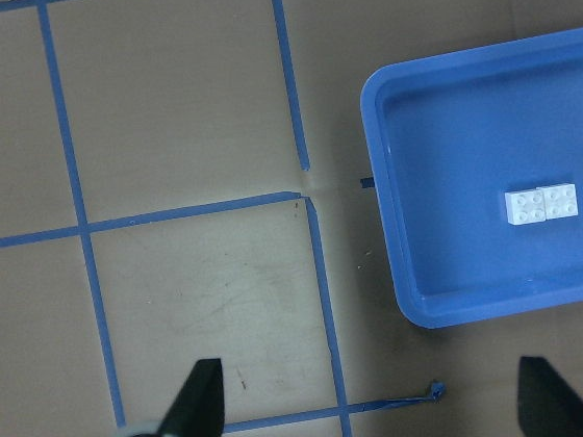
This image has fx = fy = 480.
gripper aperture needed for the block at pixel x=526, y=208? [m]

0.036

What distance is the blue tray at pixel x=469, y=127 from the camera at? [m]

0.506

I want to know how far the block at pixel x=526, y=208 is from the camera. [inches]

19.4

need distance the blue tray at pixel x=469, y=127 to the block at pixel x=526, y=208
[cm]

10.2

